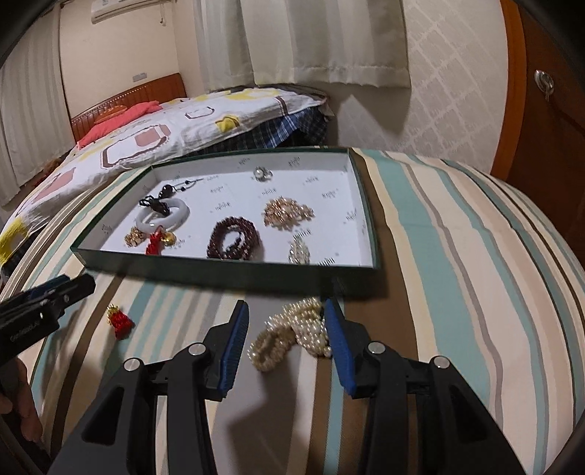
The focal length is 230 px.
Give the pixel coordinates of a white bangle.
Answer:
[163,219]

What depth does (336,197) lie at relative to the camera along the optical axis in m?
0.26

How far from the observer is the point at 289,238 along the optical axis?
208mm

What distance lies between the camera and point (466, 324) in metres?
0.13

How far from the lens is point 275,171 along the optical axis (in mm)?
315

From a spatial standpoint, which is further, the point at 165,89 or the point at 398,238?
the point at 165,89

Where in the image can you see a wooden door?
(550, 127)

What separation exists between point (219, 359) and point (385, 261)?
0.15m

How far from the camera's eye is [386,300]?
0.497 ft

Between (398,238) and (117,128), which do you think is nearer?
(398,238)

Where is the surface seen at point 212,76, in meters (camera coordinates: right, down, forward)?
(-0.533, -1.123, 1.202)

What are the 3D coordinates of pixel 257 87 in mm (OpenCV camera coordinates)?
(-189, -843, 1056)

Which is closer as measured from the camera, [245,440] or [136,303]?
[245,440]

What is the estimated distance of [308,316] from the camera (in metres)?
0.13

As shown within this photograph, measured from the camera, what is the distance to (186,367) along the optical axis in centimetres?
6.2

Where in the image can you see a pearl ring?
(262,174)

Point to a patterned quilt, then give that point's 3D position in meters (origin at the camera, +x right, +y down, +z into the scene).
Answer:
(163,138), at (-0.427, -0.340, 0.617)

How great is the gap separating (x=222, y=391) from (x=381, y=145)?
36.88 inches

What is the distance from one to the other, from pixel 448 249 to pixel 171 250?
281 mm

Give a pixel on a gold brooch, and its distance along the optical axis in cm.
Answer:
(288, 214), 22.1 cm

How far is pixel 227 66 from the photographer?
1.01m

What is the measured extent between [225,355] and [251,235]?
5.21 inches

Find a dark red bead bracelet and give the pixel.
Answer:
[233,238]
